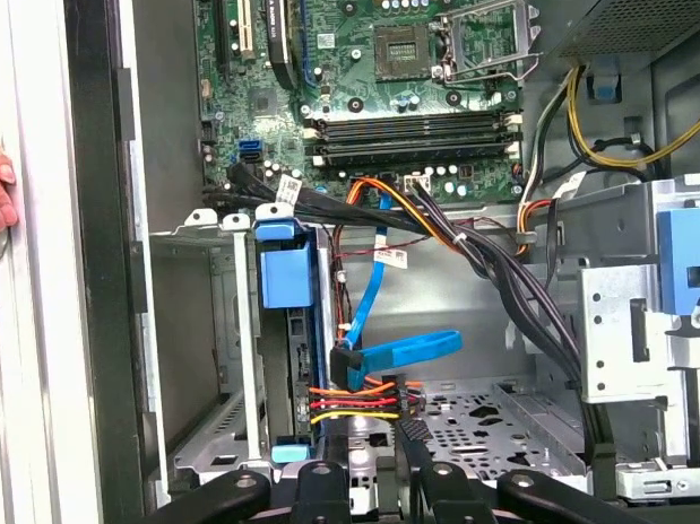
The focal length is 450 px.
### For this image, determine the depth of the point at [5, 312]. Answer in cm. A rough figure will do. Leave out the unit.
37

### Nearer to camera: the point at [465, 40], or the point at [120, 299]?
point at [120, 299]

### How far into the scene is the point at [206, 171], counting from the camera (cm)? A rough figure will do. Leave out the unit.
35

